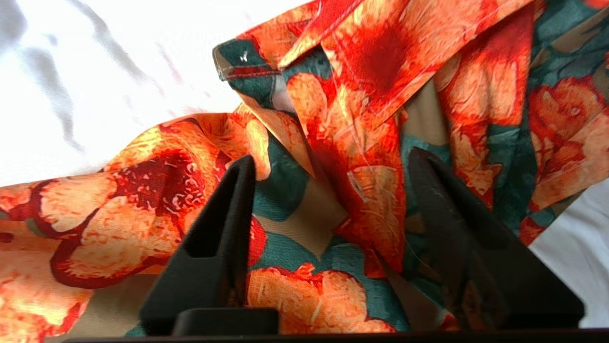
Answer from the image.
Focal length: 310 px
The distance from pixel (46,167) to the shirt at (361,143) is 0.173 metres.
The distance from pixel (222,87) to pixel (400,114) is 0.117 metres.
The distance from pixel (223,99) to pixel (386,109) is 0.107 metres.
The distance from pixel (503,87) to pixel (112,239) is 0.218 metres.
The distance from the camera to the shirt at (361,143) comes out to 0.169 metres.
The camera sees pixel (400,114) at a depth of 0.176 metres.
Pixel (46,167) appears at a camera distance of 0.168 metres.
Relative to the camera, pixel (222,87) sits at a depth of 0.208 metres.
